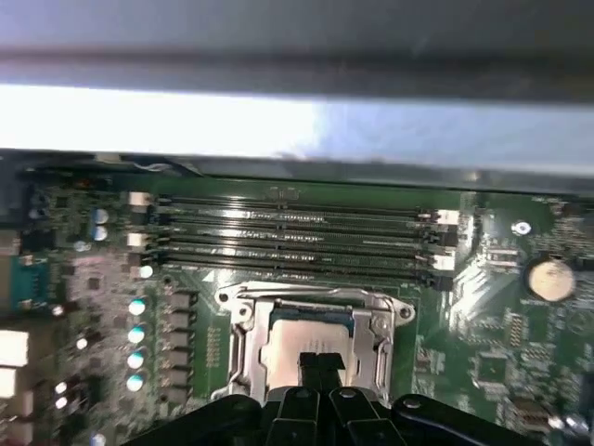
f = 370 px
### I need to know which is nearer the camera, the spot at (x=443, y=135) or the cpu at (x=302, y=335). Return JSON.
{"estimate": "spot at (x=443, y=135)"}

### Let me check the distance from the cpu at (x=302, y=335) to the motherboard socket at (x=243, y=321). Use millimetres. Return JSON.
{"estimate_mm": 32}

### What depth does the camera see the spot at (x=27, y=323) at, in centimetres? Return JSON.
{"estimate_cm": 18.9}

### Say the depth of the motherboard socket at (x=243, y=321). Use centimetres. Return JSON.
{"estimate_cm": 19.3}

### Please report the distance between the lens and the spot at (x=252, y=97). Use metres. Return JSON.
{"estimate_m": 0.040}

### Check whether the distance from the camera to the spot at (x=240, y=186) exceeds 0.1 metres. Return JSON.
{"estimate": true}

